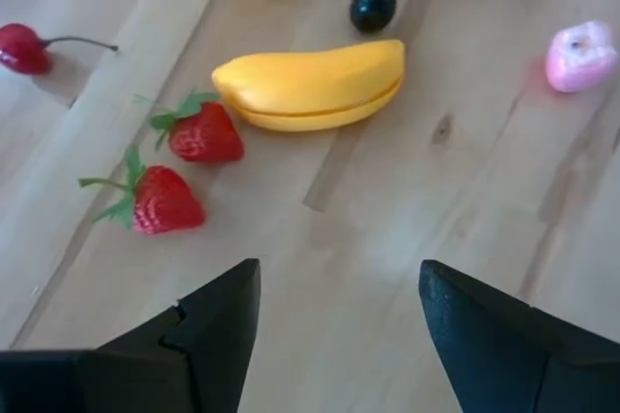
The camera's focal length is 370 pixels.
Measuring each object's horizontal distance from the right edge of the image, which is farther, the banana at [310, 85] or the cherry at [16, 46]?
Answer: The cherry
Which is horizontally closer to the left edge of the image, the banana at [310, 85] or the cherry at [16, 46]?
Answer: The cherry
